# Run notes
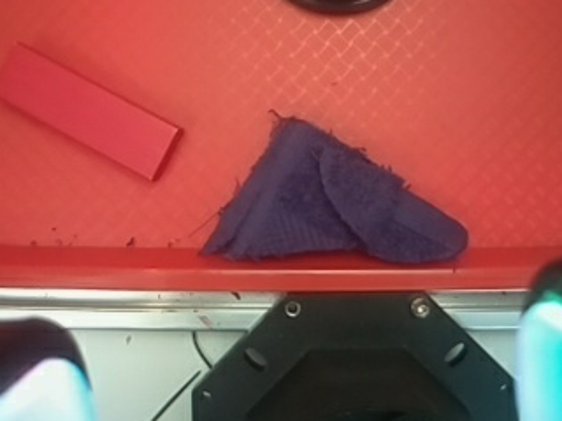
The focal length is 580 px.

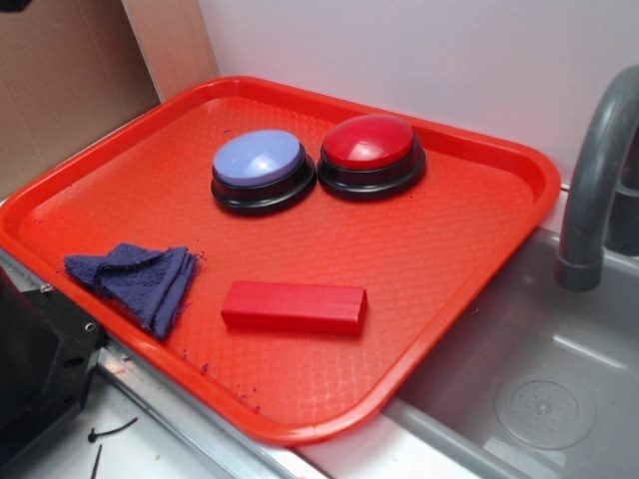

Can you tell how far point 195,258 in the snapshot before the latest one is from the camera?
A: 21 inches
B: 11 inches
B
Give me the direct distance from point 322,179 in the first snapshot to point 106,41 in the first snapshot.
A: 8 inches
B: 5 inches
B
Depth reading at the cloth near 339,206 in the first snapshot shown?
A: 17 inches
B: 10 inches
B
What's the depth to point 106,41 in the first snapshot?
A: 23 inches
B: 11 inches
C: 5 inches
B
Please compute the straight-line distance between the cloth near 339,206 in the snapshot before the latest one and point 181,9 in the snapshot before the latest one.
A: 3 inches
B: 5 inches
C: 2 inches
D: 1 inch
B
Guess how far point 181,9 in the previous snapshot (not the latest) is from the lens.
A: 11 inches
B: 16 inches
A
